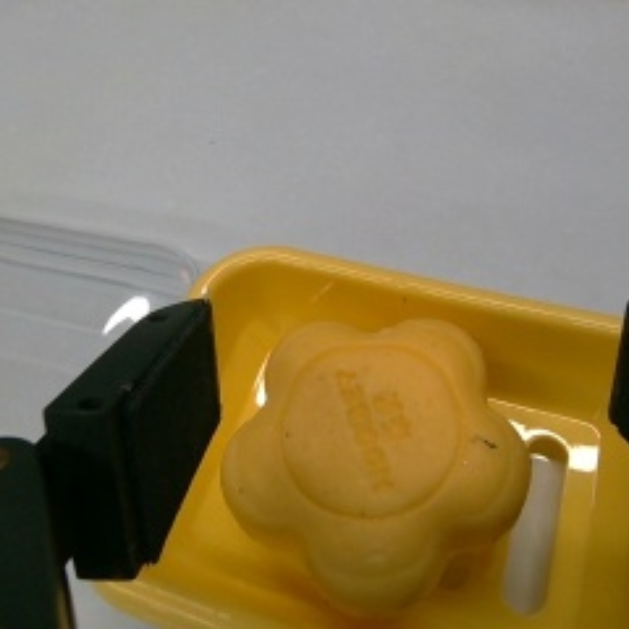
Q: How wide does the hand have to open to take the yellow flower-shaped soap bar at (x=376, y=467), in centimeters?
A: 5.9 cm.
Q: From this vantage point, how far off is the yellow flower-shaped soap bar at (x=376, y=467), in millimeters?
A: 111 mm.
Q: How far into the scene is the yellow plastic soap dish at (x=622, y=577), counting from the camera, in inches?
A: 5.0 in.
